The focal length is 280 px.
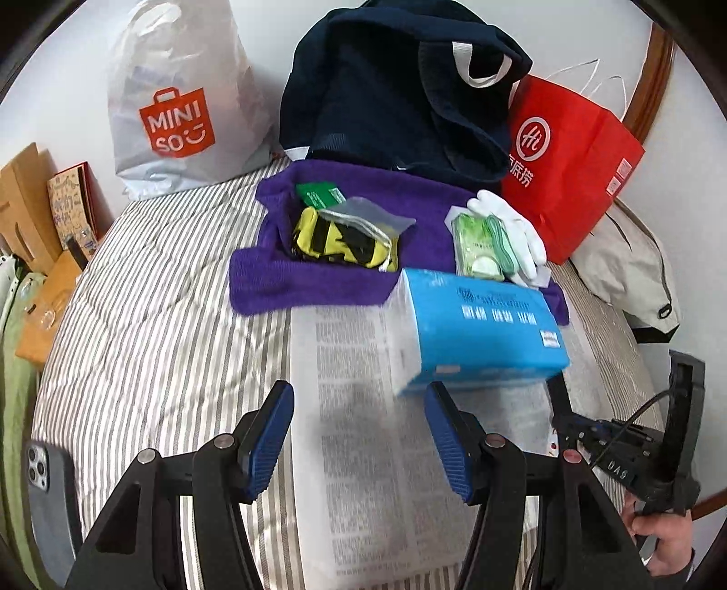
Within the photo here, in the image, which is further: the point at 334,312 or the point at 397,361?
the point at 334,312

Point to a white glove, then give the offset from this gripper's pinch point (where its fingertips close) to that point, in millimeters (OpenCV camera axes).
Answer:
(514, 223), offset (189, -147, 158)

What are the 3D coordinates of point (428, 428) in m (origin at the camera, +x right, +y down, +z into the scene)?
(0.054, 0.088, 0.199)

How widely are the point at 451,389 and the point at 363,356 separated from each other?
0.077m

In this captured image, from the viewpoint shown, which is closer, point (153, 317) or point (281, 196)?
point (153, 317)

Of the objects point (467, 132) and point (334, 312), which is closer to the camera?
point (334, 312)

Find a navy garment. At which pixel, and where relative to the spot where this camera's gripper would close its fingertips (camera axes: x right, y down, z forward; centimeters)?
[386, 91], offset (4.3, -37.6, 19.1)

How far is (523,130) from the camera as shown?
332mm

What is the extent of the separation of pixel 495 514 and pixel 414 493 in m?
0.144

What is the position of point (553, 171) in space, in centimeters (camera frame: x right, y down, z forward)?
(28.0, -20.7, 29.0)

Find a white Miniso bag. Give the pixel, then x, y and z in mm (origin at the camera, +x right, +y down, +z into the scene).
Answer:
(177, 114), at (-202, -225, 199)

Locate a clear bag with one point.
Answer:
(346, 236)

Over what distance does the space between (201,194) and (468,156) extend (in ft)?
1.330

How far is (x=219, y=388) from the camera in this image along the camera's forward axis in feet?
0.614

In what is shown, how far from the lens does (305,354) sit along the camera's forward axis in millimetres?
217

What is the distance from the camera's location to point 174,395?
17.5 centimetres

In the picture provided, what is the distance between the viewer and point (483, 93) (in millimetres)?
305

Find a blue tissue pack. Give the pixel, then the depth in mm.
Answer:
(477, 327), 189 mm

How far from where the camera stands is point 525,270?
0.908 feet

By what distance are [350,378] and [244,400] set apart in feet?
0.273

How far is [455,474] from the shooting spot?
72 mm

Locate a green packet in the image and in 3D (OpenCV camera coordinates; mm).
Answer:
[477,245], at (129, -76, 277)

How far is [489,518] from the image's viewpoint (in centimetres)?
4.6
